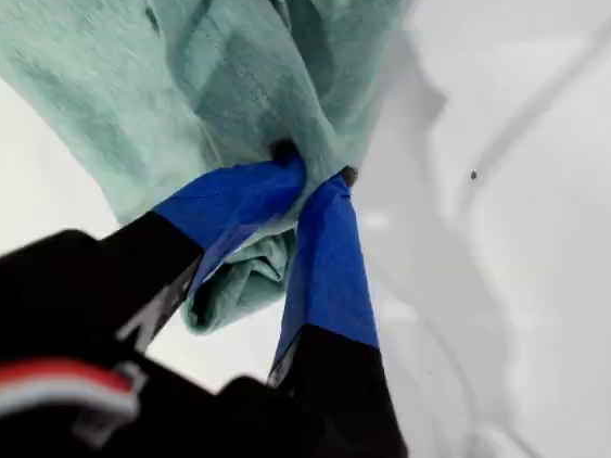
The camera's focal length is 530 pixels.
Query: is the surface at (488, 170) further away than 8 cm from cam
Options: No | Yes
Result: Yes
Query: farther from camera: the surface at (470, 75) or the surface at (402, 244)?
Options: the surface at (470, 75) | the surface at (402, 244)
Result: the surface at (402, 244)
Query: how far between the surface at (402, 247) and the surface at (487, 7)
Options: 45.0 cm | 21.2 cm | 10.0 cm
Result: 10.0 cm
Query: is the surface at (402, 247) closer than 10 cm to the camera
Options: Yes | No
Result: No
Query: How far from the camera would you say the surface at (468, 322) is?
Options: 23.3 cm | 43.3 cm
Result: 23.3 cm
